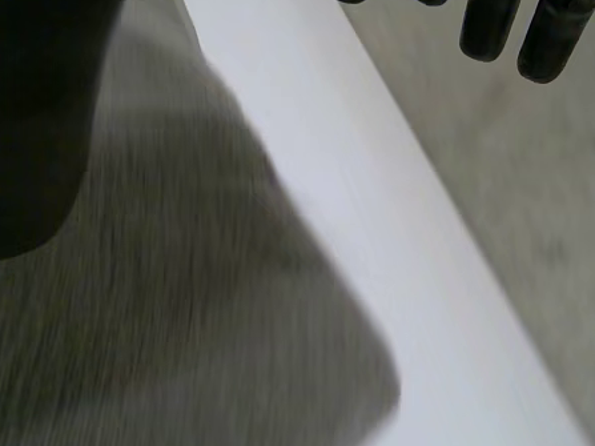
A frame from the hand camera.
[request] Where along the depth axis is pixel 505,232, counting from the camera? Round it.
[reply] In this image, the depth of pixel 505,232 is roughly 0.59 m.
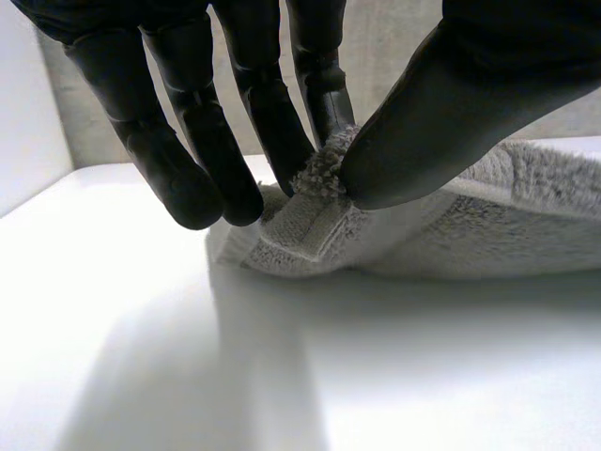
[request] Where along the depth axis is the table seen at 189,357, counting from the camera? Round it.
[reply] In this image, the depth of the table seen at 189,357 is roughly 0.22 m.
